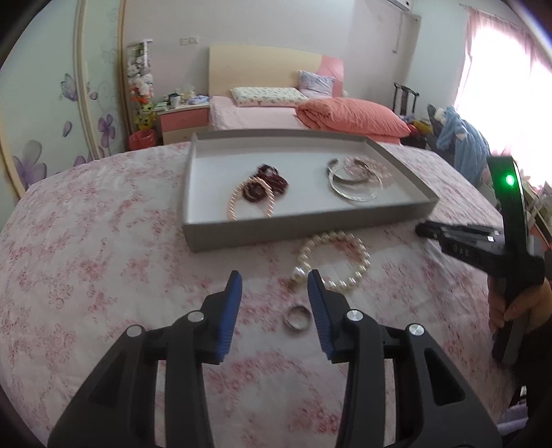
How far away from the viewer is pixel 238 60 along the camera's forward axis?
1.545 metres

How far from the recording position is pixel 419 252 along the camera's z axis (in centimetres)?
20.4

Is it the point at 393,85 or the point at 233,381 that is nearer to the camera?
the point at 233,381

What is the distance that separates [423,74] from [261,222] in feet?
10.599

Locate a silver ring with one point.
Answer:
(297, 318)

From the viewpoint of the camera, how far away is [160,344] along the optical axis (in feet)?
0.202

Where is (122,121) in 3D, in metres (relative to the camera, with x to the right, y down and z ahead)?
(-1.455, -0.983, 1.449)

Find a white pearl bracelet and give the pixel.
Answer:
(332, 262)

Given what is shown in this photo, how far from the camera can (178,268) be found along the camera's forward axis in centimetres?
16.4

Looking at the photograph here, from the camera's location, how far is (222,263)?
173 millimetres

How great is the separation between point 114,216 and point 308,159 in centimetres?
28.6

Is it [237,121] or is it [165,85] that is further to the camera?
[165,85]

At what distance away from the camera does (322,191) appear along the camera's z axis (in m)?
0.263

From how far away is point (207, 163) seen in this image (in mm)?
284

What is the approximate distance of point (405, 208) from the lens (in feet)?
0.708

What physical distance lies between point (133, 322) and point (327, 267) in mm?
169

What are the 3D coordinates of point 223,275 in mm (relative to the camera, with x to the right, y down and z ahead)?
(-42, 41, 165)

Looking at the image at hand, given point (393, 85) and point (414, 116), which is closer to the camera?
point (414, 116)

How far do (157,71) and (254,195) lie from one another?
6.965 feet

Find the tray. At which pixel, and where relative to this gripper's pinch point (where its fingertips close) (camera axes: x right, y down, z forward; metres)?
[293,227], offset (0.016, -0.032, 0.054)
